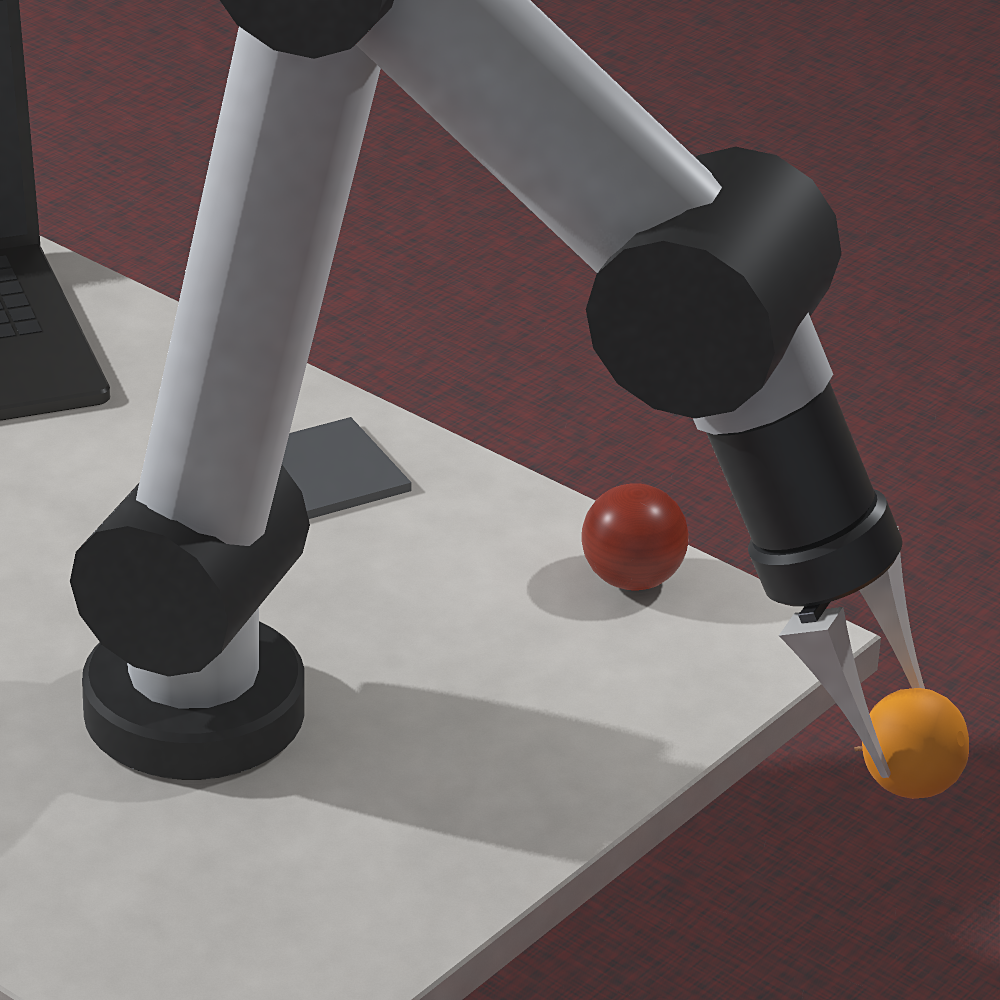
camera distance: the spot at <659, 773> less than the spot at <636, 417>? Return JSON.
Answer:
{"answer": true}
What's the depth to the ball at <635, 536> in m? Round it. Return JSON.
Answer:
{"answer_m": 2.2}
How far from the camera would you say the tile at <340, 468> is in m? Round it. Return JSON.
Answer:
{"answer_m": 2.4}
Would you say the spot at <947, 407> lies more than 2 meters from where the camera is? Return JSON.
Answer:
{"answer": true}
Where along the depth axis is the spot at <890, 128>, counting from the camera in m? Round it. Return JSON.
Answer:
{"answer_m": 4.6}
